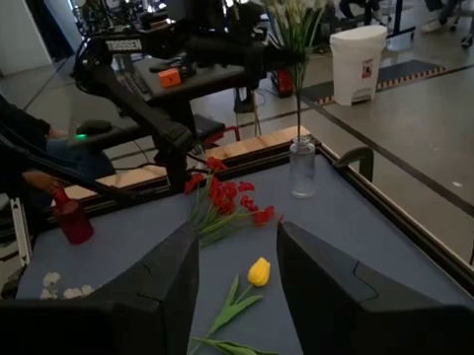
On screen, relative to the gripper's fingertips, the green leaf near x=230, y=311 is lower.
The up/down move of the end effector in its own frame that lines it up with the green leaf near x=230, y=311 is 31.4 cm down.
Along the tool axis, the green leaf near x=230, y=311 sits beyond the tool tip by 30.0 cm.
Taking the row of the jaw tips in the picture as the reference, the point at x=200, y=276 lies below it.
